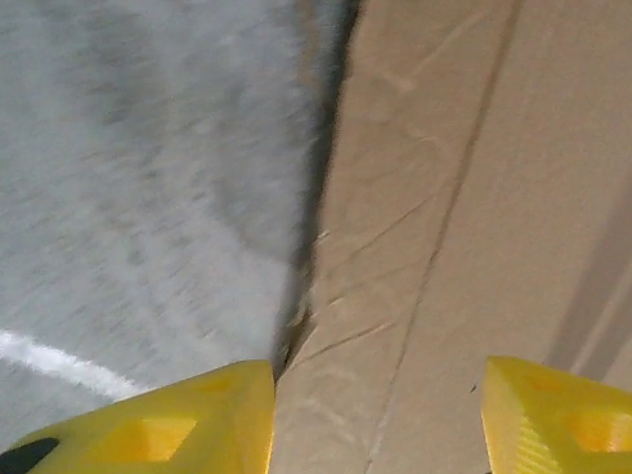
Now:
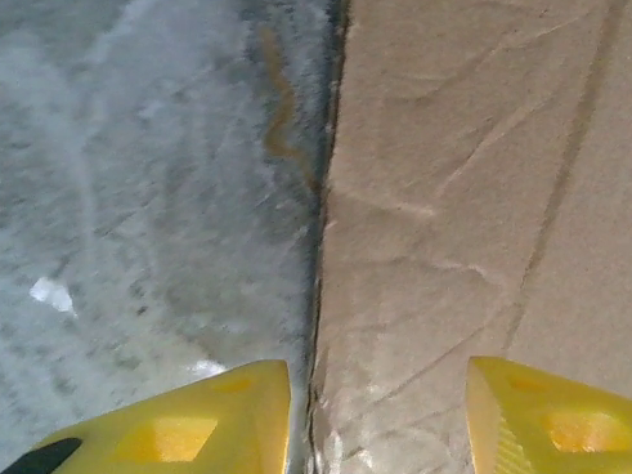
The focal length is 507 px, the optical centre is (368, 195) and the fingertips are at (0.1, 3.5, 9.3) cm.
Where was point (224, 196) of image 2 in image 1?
[265, 109]
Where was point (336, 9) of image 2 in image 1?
out of view
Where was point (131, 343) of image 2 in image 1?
[189, 223]
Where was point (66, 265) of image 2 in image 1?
[155, 155]
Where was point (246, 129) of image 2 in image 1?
[285, 60]
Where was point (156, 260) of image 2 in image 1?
[215, 155]
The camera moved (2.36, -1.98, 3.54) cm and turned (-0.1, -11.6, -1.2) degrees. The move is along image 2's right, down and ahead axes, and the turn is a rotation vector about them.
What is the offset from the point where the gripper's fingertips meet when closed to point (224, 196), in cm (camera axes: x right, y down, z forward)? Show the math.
Match in image 1: (265, 109)
Lens distortion: small
Without the rotation = (265, 109) rotated by (0.1, 11.6, 1.2) degrees = (371, 109)
Disparity in x = 371 - 224 = 147 px
Pixels from centre = 371 - 368 = 3 px
Depth = (focal length * move right - pixels from centre * move ahead) / disparity = (507 * 2.36 - 3 * 3.54) / 147 = (1196.52 - 10.62) / 147 = 1185.9 / 147 = 8.1 cm
Right of the camera = (x - centre x) * depth / focal length = (224 - 368) * 8.1 / 507 = -2.3 cm
Down from the camera = (y - centre y) * depth / focal length = (196 - 195) * 8.1 / 507 = 0.0 cm
Offset = (right, down, depth) - fingertips = (-2.3, 0.0, 8.1) - (0.1, 3.5, 9.3) = (-2.4, -3.5, -1.2) cm
If I closed now, would that point be between the fingertips? no
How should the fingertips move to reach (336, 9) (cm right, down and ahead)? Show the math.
Match in image 1: out of view, so can't triangulate
Depth ~ 7.3 cm
Right of the camera = (x - centre x) * depth / focal length = (336 - 368) * 7.3 / 507 = -0.5 cm
Down from the camera = (y - centre y) * depth / focal length = (9 - 195) * 7.3 / 507 = -2.7 cm
Offset = (right, down, depth) - fingertips = (-0.5, -2.7, 7.3) - (0.1, 3.5, 9.3) = (-0.6, -6.2, -2.0) cm
If I closed now, would that point be between the fingertips? no
